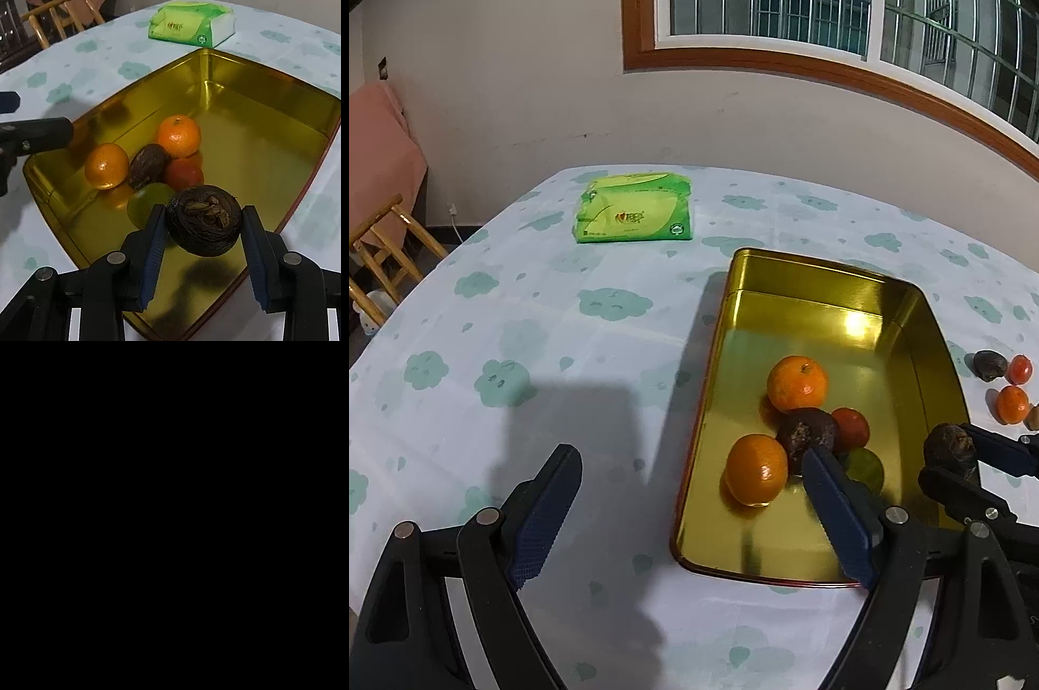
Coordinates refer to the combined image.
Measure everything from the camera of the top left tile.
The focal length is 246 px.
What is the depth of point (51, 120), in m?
0.12
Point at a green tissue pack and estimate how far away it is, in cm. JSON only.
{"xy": [192, 24], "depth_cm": 35.6}
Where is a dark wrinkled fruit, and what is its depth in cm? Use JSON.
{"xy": [148, 166], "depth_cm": 17.8}
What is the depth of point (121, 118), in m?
0.23
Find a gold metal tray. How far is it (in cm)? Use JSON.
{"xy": [286, 85], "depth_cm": 23.3}
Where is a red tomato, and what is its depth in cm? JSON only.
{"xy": [185, 175], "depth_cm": 17.7}
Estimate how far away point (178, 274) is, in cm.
15.3
